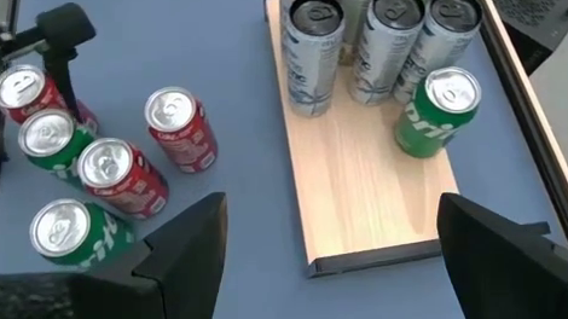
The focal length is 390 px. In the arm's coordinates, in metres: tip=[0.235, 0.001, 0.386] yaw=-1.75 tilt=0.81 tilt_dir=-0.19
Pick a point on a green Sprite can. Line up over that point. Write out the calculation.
Green Sprite can: at (52, 138)
Going straight down, the gripper lands at: (306, 305)
Error right in the image: about -0.266 m
Error up in the image: about 0.149 m
Image right, in the arm's axes = (cos(yaw), sin(yaw)) = (cos(-1.75), sin(-1.75)) = (-0.178, -0.984)
Image up, in the arm's axes = (-sin(yaw), cos(yaw)) = (0.984, -0.178)
Move = error right * image right + error up * image up = -0.266 * (-0.178, -0.984) + 0.149 * (0.984, -0.178) = (0.194, 0.235) m
Target = tip + move = (0.235, 0.001) + (0.194, 0.235) = (0.429, 0.236) m
Distance to move = sqrt(0.194^2 + 0.235^2) = 0.305 m
Lined up before moving (within 0.02 m)? 0.305 >= 0.02, so no
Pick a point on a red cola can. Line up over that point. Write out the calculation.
Red cola can: at (25, 93)
Going straight down, the gripper lands at: (306, 305)
Error right in the image: about -0.308 m
Error up in the image: about 0.200 m
Image right, in the arm's axes = (cos(yaw), sin(yaw)) = (cos(-1.75), sin(-1.75)) = (-0.178, -0.984)
Image up, in the arm's axes = (-sin(yaw), cos(yaw)) = (0.984, -0.178)
Move = error right * image right + error up * image up = -0.308 * (-0.178, -0.984) + 0.200 * (0.984, -0.178) = (0.252, 0.267) m
Target = tip + move = (0.235, 0.001) + (0.252, 0.267) = (0.487, 0.268) m
Distance to move = sqrt(0.252^2 + 0.267^2) = 0.367 m
Lined up before moving (within 0.02 m)? 0.367 >= 0.02, so no
